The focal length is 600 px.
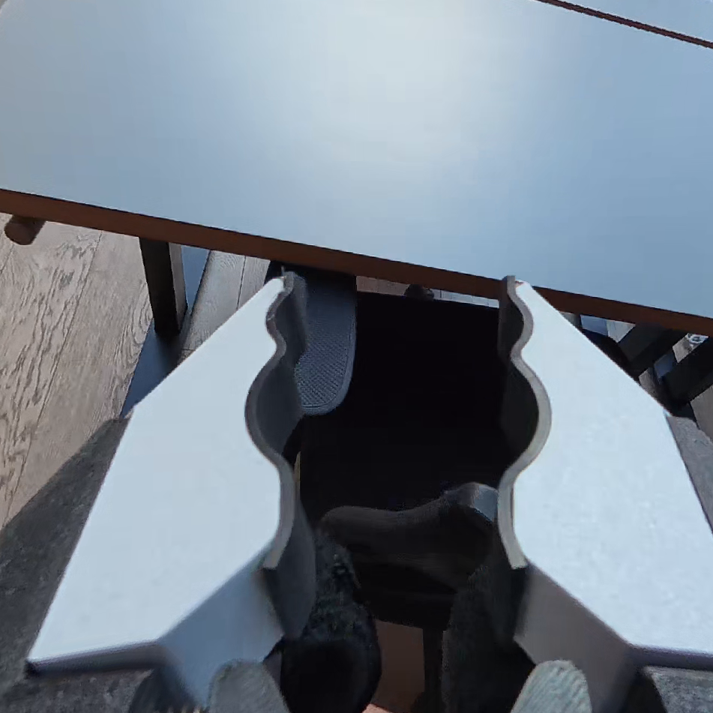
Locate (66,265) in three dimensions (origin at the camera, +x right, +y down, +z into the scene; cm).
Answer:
(-63.9, -20.7, 140.7)

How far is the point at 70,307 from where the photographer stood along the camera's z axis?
1355mm

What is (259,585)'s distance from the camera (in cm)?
7.1

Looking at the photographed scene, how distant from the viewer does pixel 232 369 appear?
106 millimetres

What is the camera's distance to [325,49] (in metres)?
0.73

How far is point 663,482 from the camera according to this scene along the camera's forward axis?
0.261ft

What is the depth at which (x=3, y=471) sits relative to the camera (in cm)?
115.3

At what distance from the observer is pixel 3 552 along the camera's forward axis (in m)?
0.08

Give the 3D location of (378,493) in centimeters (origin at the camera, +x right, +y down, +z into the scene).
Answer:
(3.2, 17.0, 75.7)

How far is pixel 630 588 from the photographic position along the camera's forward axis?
0.218ft

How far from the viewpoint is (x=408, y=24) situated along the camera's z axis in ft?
2.63
